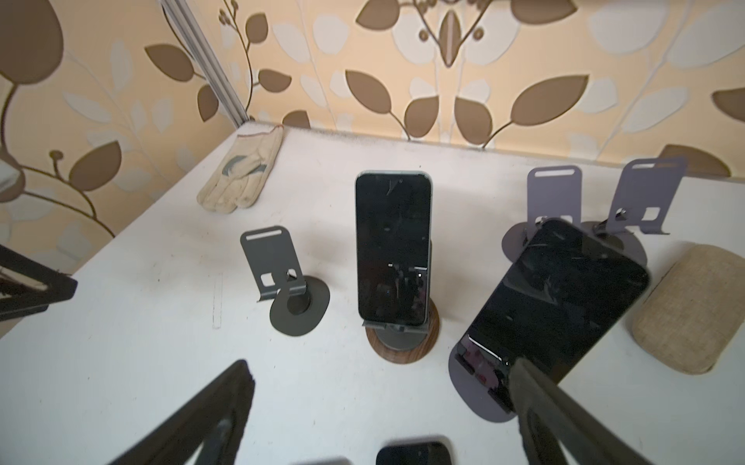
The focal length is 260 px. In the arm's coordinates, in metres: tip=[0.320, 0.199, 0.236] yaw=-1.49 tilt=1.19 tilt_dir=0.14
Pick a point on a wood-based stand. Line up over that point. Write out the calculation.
Wood-based stand: at (402, 357)
Where the gripper would land: (414, 439)
Offset right in the image ≈ -0.007 m
Offset up in the image ≈ 0.072 m
Image right, in the arm's axes = (cos(yaw), sin(yaw)) = (cos(-1.49), sin(-1.49)) = (0.081, -0.997)
Image up, in the arm's axes = (-sin(yaw), cos(yaw)) = (0.997, 0.081)
Move = offset right × image right + offset up × image up = -0.007 × (0.081, -0.997) + 0.072 × (0.997, 0.081) = (0.071, 0.013) m
Goal = tip + move = (0.320, 0.199) + (0.071, 0.013) = (0.391, 0.212) m
Length of the move = √(0.071² + 0.013²) = 0.072 m
Lined up to begin with (within 0.02 m)? 0.072 ≥ 0.02, so no
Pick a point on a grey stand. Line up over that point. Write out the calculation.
Grey stand: at (280, 265)
Where the gripper would land: (414, 439)
Offset right in the image ≈ -0.144 m
Offset up in the image ≈ 0.151 m
Image right, in the arm's axes = (cos(yaw), sin(yaw)) = (cos(-1.49), sin(-1.49)) = (0.081, -0.997)
Image up, in the arm's axes = (-sin(yaw), cos(yaw)) = (0.997, 0.081)
Move = offset right × image right + offset up × image up = -0.144 × (0.081, -0.997) + 0.151 × (0.997, 0.081) = (0.139, 0.156) m
Goal = tip + move = (0.320, 0.199) + (0.139, 0.156) = (0.459, 0.355) m
Length of the move = √(0.139² + 0.156²) = 0.209 m
Lined up to begin with (within 0.02 m)? 0.209 ≥ 0.02, so no
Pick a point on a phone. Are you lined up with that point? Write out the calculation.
Phone: at (391, 194)
Where the gripper would land: (414, 439)
Offset right in the image ≈ 0.002 m
Offset up in the image ≈ 0.151 m
Image right, in the arm's axes = (cos(yaw), sin(yaw)) = (cos(-1.49), sin(-1.49)) = (0.081, -0.997)
Image up, in the arm's axes = (-sin(yaw), cos(yaw)) = (0.997, 0.081)
Move = offset right × image right + offset up × image up = 0.002 × (0.081, -0.997) + 0.151 × (0.997, 0.081) = (0.151, 0.010) m
Goal = tip + move = (0.320, 0.199) + (0.151, 0.010) = (0.471, 0.209) m
Length of the move = √(0.151² + 0.010²) = 0.151 m
Lined up (within 0.02 m)? 0.151 ≥ 0.02, so no
